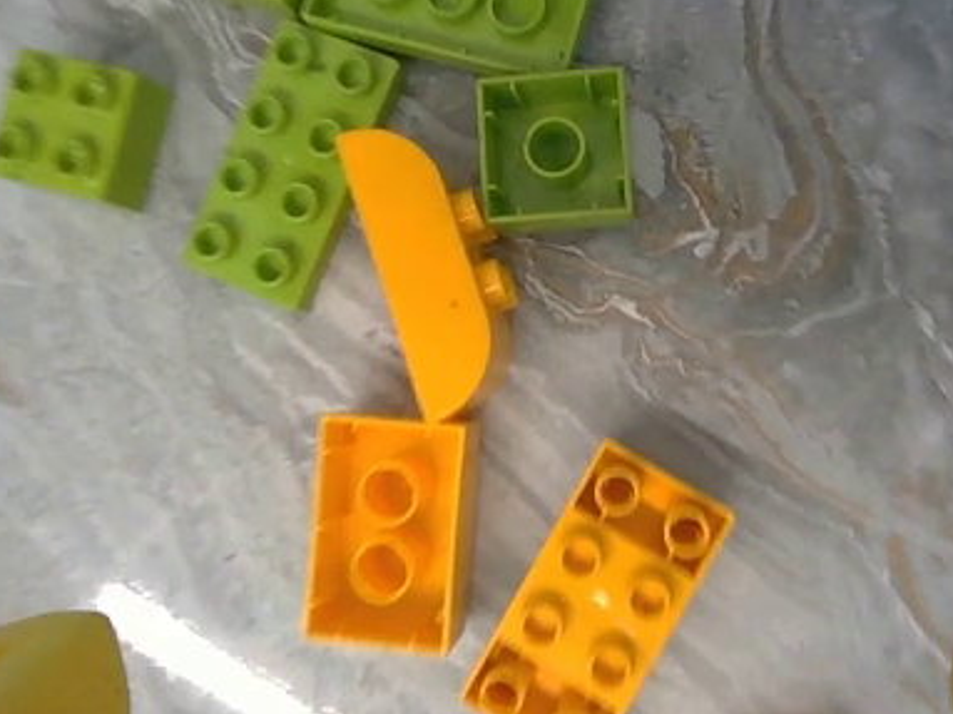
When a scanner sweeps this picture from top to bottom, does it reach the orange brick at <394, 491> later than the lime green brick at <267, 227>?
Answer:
Yes
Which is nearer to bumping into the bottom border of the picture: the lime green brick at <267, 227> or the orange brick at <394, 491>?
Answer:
The orange brick
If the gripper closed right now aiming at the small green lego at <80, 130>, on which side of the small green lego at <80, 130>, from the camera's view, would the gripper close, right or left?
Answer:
Right
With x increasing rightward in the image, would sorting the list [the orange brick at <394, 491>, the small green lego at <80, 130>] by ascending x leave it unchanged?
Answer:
No
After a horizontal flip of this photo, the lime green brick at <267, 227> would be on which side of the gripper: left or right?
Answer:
Right
